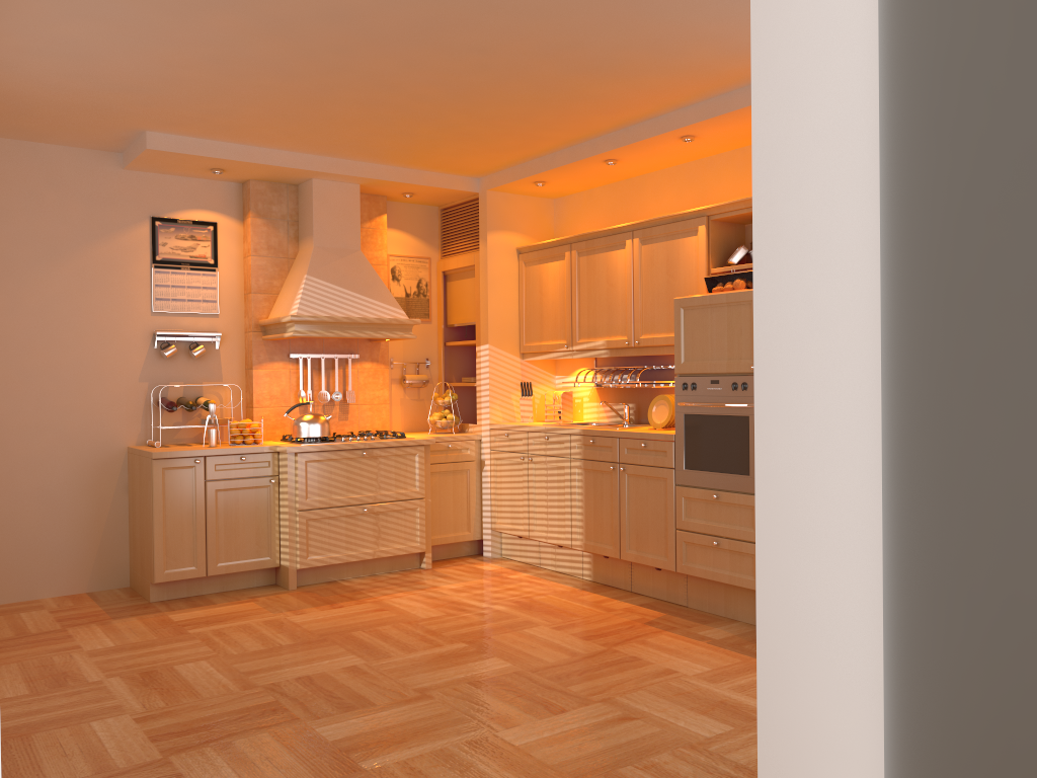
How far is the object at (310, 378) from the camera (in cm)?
609.5
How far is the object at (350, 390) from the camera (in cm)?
626.5
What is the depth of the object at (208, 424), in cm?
546.2
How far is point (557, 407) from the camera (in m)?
6.329
